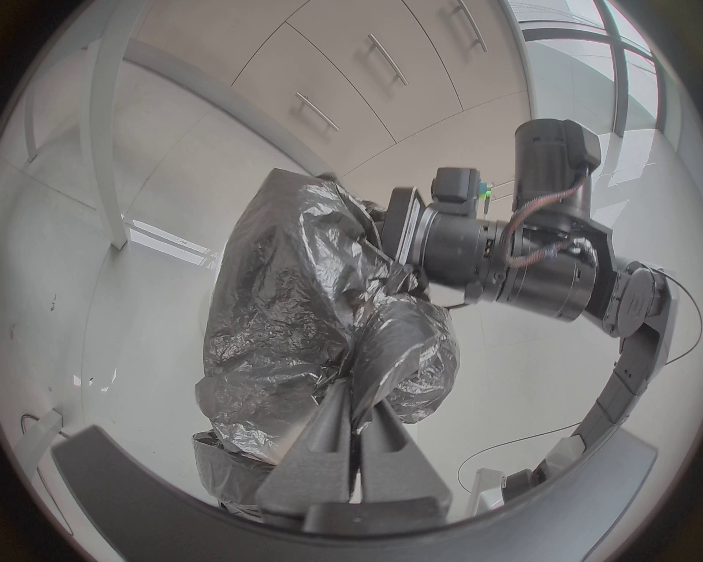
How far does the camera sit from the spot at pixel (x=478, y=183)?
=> About 0.119 meters from the camera.
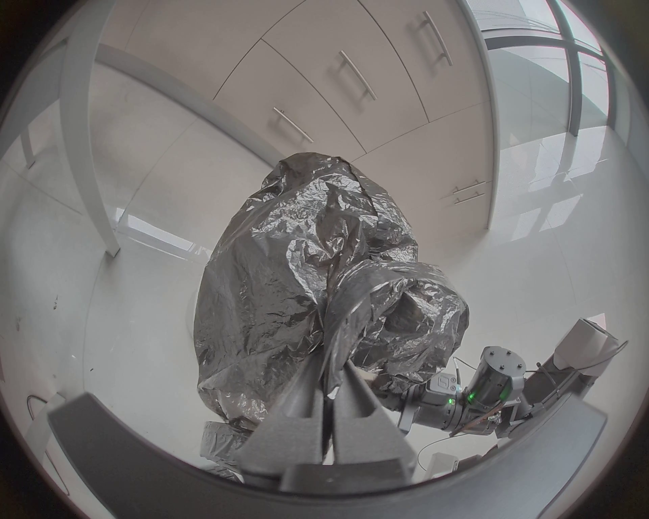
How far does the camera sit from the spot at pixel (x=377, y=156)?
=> About 0.527 meters from the camera.
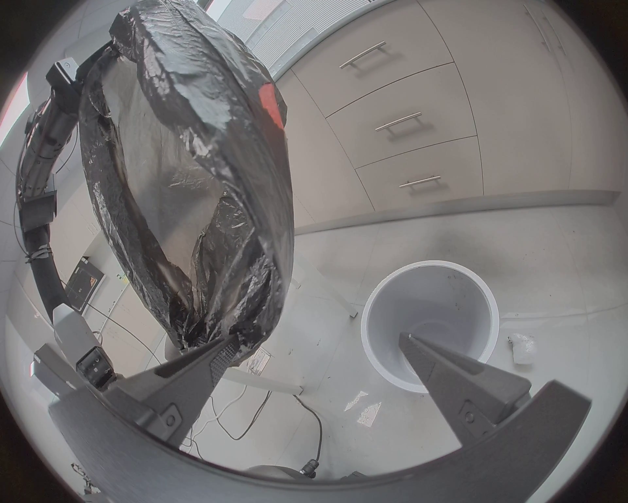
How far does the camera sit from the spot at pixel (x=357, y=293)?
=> About 0.649 meters from the camera.
